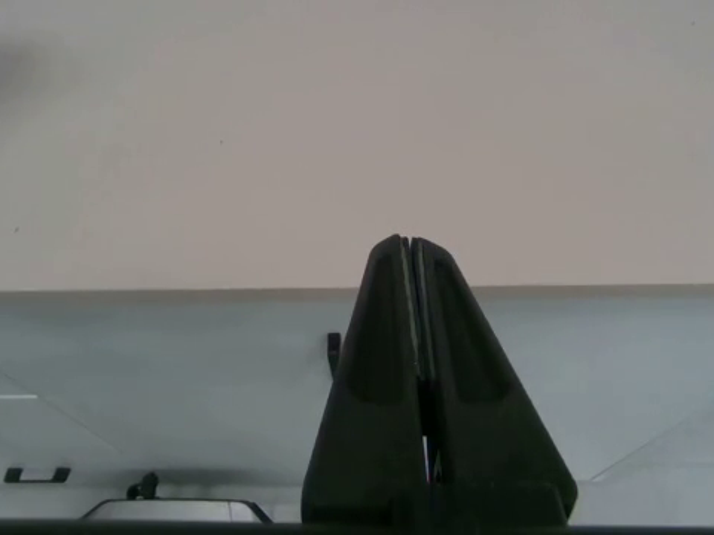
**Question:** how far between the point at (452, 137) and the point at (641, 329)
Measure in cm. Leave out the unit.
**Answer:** 22.3

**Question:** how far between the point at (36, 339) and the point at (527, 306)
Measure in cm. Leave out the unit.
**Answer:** 40.1

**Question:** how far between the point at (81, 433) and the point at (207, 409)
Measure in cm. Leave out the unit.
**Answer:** 22.6

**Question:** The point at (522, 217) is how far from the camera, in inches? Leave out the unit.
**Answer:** 14.5

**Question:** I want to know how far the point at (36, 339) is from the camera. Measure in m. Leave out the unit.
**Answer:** 0.413

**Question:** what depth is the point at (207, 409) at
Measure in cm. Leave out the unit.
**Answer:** 58.3

